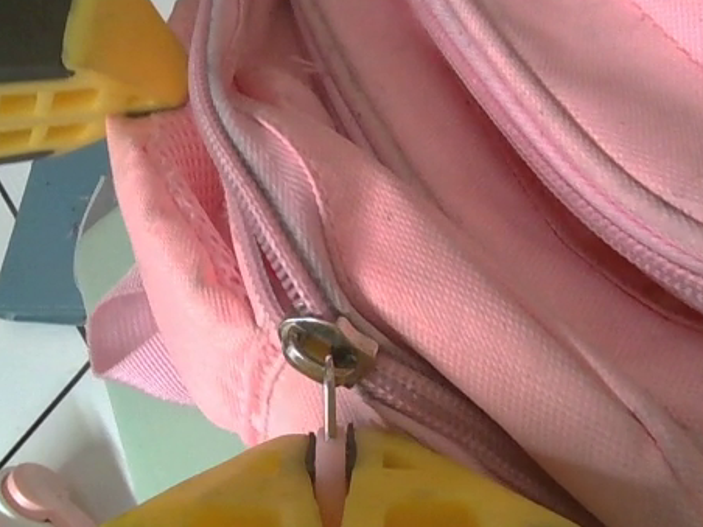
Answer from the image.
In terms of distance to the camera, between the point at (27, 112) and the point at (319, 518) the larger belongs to the point at (27, 112).
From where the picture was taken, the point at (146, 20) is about 0.134 metres away.
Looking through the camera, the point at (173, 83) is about 0.139 metres away.
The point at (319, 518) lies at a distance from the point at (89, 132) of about 0.112 metres.
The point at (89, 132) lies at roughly 0.142 metres from the camera.
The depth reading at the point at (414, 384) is 0.098 metres.
